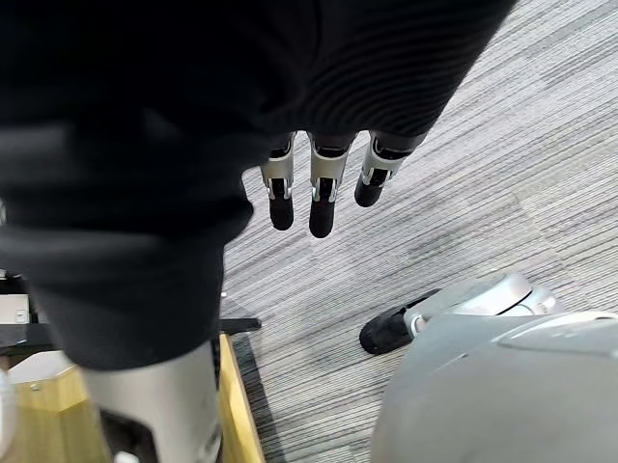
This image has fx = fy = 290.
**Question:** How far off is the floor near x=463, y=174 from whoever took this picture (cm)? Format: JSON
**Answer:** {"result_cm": 53.3}

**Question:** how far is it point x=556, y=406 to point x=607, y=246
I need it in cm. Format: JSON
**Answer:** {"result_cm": 53.9}

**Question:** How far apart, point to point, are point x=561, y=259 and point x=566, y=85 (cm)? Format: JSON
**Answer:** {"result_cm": 30.6}

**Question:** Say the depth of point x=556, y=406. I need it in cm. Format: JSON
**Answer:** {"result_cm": 7.3}

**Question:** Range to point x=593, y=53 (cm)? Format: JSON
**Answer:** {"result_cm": 48.4}

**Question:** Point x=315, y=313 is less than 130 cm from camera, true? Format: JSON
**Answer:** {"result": true}

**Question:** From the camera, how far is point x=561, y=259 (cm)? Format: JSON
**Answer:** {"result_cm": 45.4}

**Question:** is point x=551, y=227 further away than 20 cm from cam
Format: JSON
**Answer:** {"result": true}

